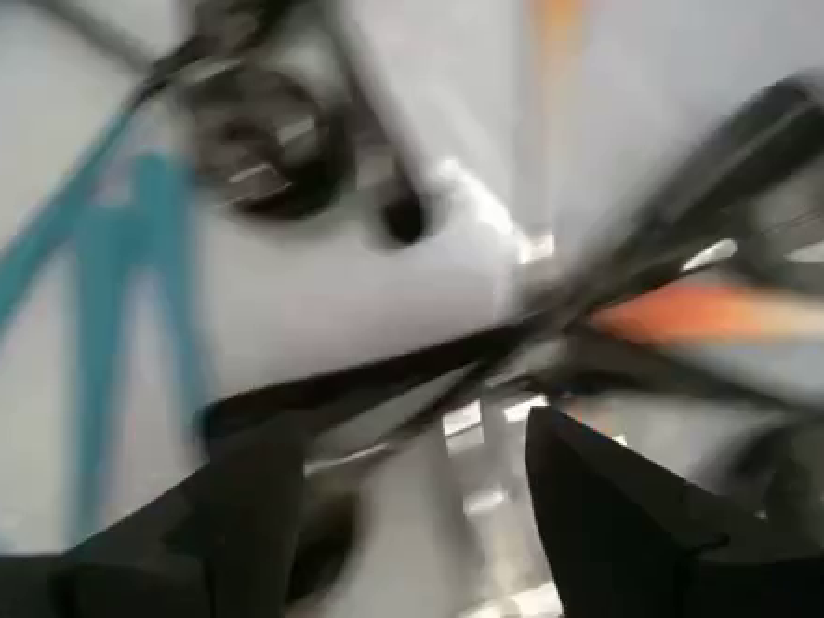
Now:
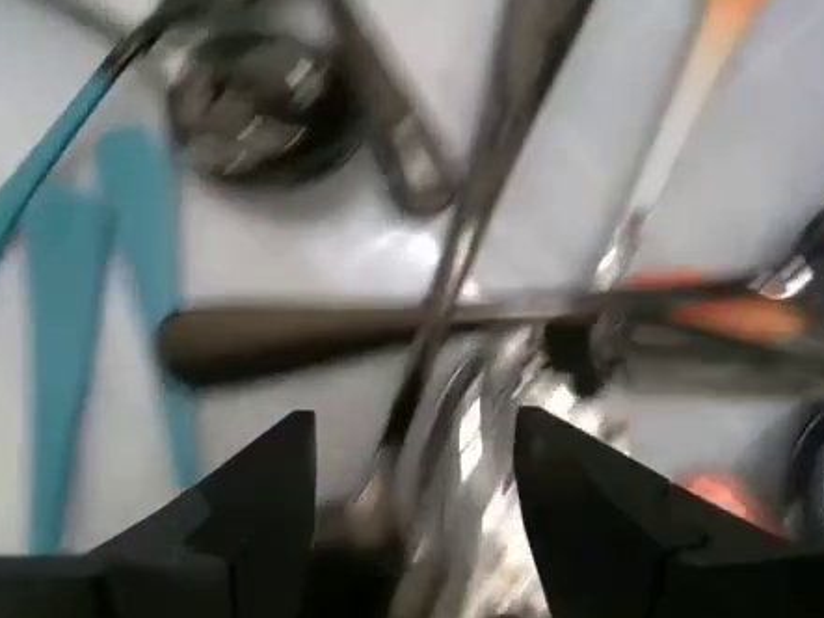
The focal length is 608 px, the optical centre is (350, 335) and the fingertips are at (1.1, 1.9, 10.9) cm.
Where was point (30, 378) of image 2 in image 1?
[75, 359]
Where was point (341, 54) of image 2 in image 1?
[342, 90]
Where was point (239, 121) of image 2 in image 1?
[252, 155]
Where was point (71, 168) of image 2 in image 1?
[111, 181]
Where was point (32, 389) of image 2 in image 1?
[76, 369]
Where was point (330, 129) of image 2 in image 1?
[329, 161]
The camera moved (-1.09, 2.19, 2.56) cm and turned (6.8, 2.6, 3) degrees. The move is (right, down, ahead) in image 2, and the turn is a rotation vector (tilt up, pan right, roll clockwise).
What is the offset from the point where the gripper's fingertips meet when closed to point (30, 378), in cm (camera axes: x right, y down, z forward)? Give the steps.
Match in image 1: (75, 359)
Lens distortion: small
With the camera's turn undone = (75, 359) rotated by (-6.8, -2.6, -3) degrees = (41, 449)
Parallax in y = 449 - 378 = 71 px
Pixels from centre = 449 - 335 = 114 px
Depth = (focal length * move down - pixels from centre * move ahead) / parallax = (608 * 2.19 - 114 * 2.56) / 71 = (1331.52 - 291.84) / 71 = 1039.68 / 71 = 14.6 cm
Right of the camera = (x - centre x) * depth / focal length = (30 - 350) * 14.6 / 608 = -7.7 cm
Down from the camera = (y - centre y) * depth / focal length = (378 - 335) * 14.6 / 608 = 1.0 cm
Offset = (right, down, depth) - fingertips = (-7.7, 1.0, 14.6) - (1.1, 1.9, 10.9) = (-8.8, -0.9, 3.7) cm
If I closed now, would that point be between the fingertips? no
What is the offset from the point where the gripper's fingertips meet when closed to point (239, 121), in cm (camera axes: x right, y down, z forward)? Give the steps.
Match in image 1: (252, 155)
Lens distortion: small
With the camera's turn undone = (252, 155) rotated by (-6.8, -2.6, -3) degrees = (219, 236)
Parallax in y = 236 - 121 = 115 px
Pixels from centre = 236 - 335 = -99 px
Depth = (focal length * move down - pixels from centre * move ahead) / parallax = (608 * 2.19 - (-99) * 2.56) / 115 = (1331.52 - (-253.44)) / 115 = 1584.96 / 115 = 13.8 cm
Right of the camera = (x - centre x) * depth / focal length = (239 - 350) * 13.8 / 608 = -2.5 cm
Down from the camera = (y - centre y) * depth / focal length = (121 - 335) * 13.8 / 608 = -4.9 cm
Offset = (right, down, depth) - fingertips = (-2.5, -4.9, 13.8) - (1.1, 1.9, 10.9) = (-3.6, -6.8, 2.9) cm
If I closed now, would that point be between the fingertips? no
